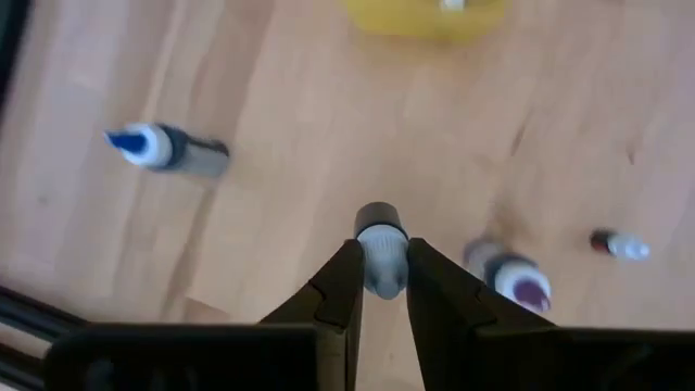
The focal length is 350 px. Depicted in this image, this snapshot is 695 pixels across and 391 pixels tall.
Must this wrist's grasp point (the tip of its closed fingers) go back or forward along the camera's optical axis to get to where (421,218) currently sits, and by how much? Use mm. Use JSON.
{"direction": "forward", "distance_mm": 186}

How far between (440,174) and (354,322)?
0.24m

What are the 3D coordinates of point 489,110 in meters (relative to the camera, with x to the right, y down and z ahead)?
(0.114, -0.073, 0.288)

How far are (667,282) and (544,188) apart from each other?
0.388ft

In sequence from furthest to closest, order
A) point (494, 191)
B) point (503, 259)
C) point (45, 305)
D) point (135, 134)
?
point (45, 305)
point (494, 191)
point (503, 259)
point (135, 134)

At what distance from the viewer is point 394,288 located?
0.09m

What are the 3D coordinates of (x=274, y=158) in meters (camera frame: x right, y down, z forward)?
(-0.066, -0.035, 0.305)

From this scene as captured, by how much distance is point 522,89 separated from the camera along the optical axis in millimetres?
284

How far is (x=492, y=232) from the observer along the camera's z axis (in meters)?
0.29

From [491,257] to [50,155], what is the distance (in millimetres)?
405

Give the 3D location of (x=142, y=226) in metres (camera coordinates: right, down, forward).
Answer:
(-0.188, 0.025, 0.316)

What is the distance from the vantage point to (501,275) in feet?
0.76

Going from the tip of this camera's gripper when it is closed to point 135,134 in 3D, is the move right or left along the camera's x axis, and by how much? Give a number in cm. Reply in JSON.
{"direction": "left", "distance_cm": 14.8}

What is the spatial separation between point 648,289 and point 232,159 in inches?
14.06

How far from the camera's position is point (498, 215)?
0.29 meters

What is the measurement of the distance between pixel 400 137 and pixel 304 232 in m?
0.12

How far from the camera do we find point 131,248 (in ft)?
1.04

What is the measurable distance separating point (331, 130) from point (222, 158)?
0.314 feet

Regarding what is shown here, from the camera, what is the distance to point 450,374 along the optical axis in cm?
6.5

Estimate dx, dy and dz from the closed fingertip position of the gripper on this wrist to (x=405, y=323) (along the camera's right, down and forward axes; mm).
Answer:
(36, 84, 183)

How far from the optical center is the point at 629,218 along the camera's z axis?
27.6cm

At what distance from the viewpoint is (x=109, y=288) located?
318mm

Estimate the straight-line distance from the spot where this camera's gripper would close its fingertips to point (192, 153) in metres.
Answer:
0.20

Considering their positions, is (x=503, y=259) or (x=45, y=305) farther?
(x=45, y=305)

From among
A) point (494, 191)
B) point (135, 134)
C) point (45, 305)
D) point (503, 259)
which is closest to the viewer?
point (135, 134)

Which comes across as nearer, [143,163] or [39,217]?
[143,163]

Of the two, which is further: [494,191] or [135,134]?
[494,191]
